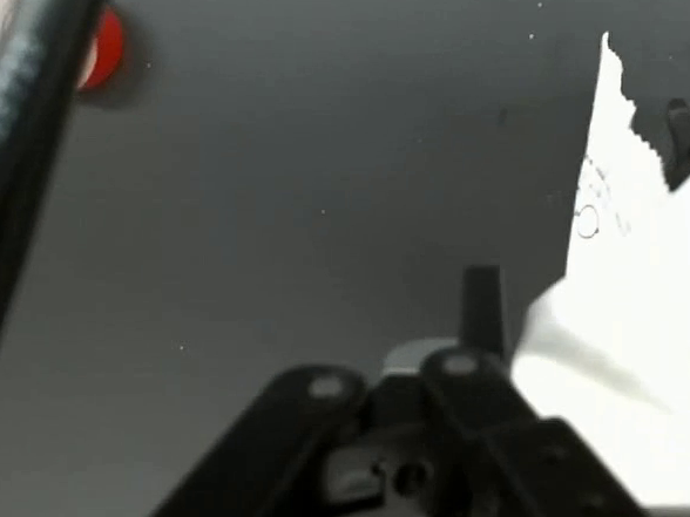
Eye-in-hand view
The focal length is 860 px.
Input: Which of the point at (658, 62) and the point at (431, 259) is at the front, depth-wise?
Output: point at (658, 62)
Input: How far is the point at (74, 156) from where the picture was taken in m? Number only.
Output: 0.448
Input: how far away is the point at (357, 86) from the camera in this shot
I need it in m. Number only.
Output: 0.402
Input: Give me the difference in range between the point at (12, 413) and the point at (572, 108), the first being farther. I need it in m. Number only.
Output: 0.134
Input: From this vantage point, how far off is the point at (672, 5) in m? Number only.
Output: 0.355
